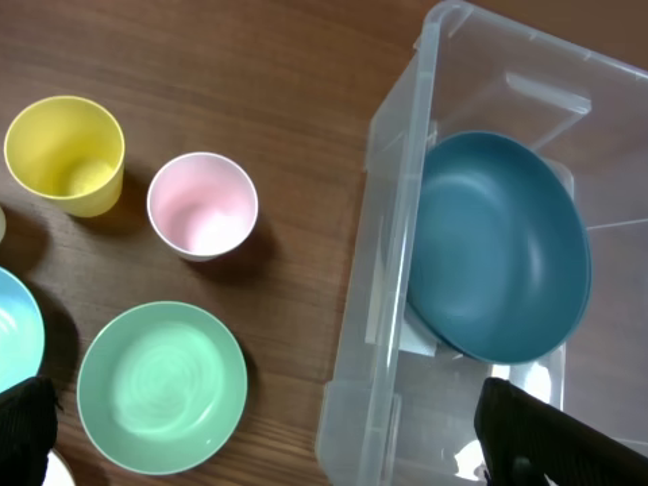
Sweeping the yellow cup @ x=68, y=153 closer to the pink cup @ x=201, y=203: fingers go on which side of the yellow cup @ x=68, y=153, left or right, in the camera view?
left
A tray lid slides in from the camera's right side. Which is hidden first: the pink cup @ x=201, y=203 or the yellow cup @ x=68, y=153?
the pink cup
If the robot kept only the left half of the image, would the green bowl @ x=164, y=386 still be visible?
yes
